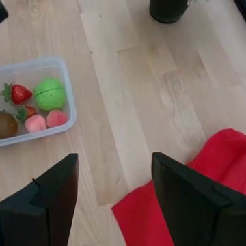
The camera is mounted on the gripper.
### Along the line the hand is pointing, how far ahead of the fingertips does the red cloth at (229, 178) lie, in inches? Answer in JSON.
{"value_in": 6.1}

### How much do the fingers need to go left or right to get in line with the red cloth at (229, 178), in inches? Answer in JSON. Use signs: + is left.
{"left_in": -6.8}

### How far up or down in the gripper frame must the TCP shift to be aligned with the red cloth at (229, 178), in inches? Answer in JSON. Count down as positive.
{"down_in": 4.6}

